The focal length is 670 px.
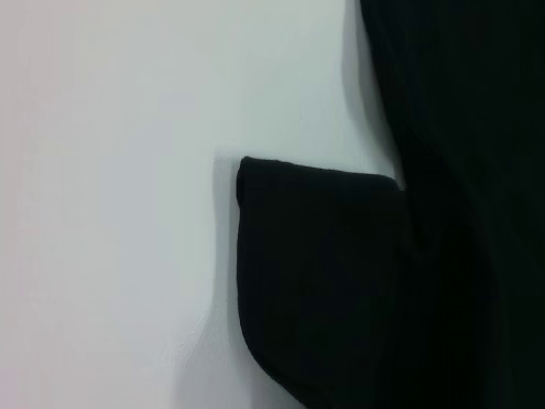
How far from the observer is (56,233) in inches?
7.70

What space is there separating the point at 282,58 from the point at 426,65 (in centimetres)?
7.5

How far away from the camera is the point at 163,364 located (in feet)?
0.641

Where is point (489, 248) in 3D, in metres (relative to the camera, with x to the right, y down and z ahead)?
(0.086, 0.017, 0.263)

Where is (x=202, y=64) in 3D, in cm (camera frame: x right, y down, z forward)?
(-2.6, -5.1, 24.7)

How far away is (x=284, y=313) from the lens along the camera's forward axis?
0.721ft

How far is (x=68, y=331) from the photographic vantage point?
0.611 feet

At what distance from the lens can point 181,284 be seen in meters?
0.208

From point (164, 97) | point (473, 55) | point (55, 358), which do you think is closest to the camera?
point (55, 358)

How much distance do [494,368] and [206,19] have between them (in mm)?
168

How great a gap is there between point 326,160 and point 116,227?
90 mm

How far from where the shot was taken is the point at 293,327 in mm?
219

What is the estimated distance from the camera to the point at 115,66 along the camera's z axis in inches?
8.99

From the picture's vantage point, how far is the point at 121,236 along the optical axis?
8.06 inches

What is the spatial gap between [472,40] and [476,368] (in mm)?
167

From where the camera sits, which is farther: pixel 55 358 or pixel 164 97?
pixel 164 97

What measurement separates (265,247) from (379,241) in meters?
0.050

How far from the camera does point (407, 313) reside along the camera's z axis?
9.75 inches

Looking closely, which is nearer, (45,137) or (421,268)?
(45,137)

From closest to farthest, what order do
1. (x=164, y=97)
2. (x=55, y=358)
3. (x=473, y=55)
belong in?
1. (x=55, y=358)
2. (x=164, y=97)
3. (x=473, y=55)

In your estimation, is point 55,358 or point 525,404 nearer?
point 55,358

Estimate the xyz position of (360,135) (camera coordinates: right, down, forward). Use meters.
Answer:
(0.036, -0.028, 0.273)

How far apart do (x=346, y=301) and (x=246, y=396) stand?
0.052 m
